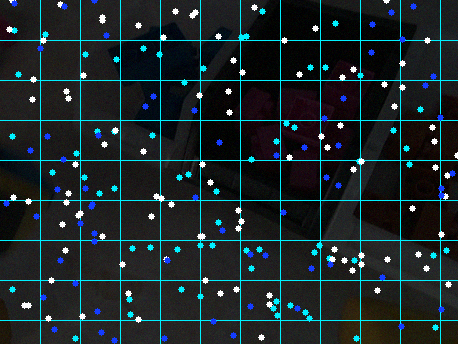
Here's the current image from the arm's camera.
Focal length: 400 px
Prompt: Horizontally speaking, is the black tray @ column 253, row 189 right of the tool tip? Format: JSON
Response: {"result": true}

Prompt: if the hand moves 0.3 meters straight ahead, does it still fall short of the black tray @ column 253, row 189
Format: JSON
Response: {"result": false}

